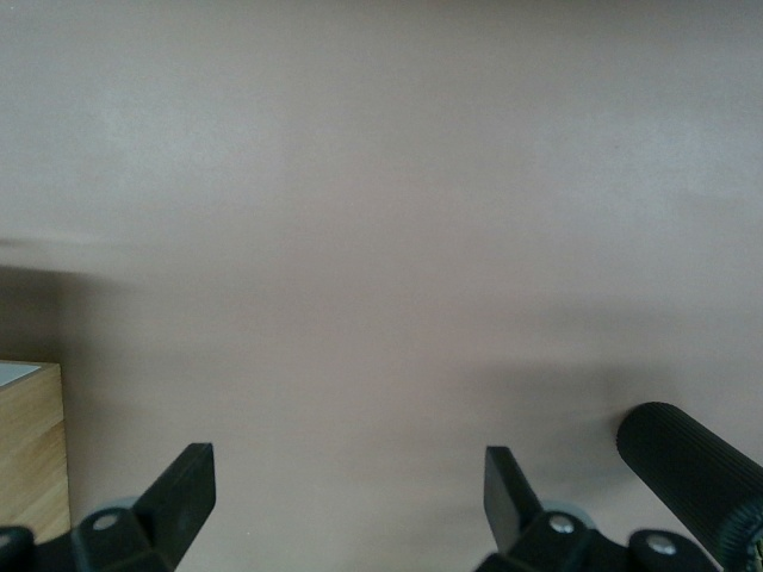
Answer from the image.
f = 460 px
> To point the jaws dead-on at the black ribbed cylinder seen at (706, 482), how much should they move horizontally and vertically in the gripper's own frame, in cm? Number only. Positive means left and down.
(-31.8, 15.4)
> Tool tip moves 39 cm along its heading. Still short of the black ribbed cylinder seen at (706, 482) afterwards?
nope
